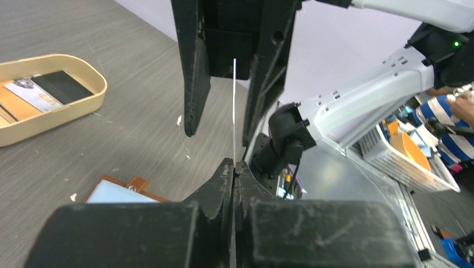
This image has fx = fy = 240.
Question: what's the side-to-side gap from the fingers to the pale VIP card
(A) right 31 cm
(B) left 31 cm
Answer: (B) left 31 cm

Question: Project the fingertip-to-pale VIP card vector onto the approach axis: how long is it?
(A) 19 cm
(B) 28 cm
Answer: (A) 19 cm

